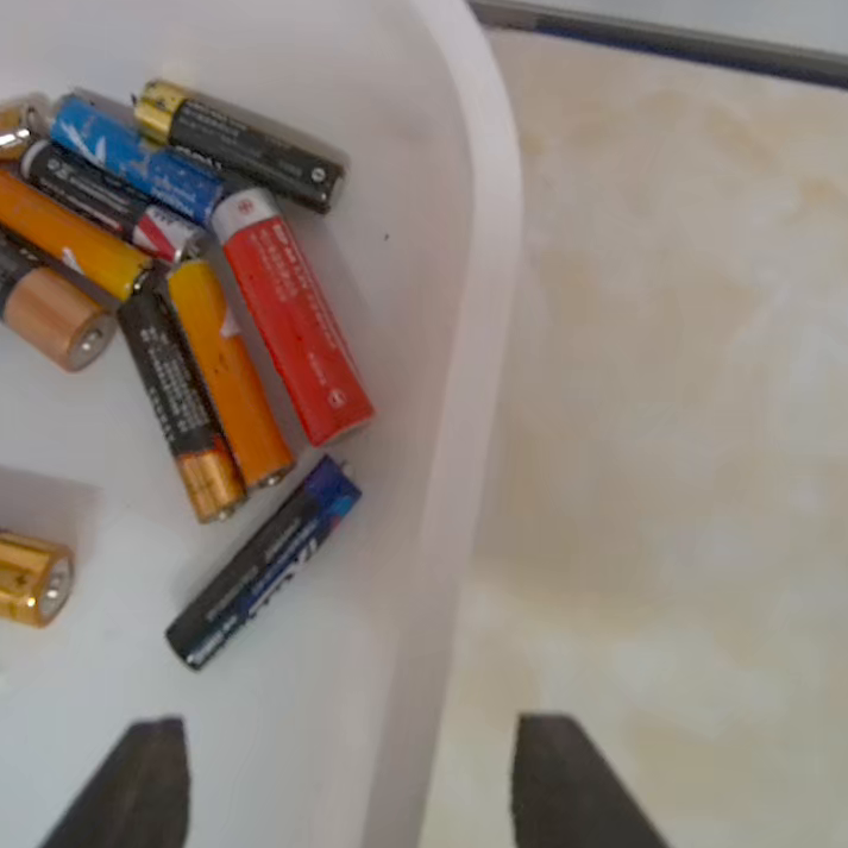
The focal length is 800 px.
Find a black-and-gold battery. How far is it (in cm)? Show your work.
Position in the image: (146, 319)
Edge pixels: (136, 290), (226, 517)
Apparent size = √((226 − 136)² + (517 − 290)²) = 244 px
Real size ≈ 4.5 cm
Distance = focal length × real size ÷ apparent size = 800 × 4.5 ÷ 244 = 14.8 cm
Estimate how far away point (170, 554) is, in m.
0.159
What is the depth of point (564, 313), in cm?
16.2
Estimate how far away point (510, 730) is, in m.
0.145
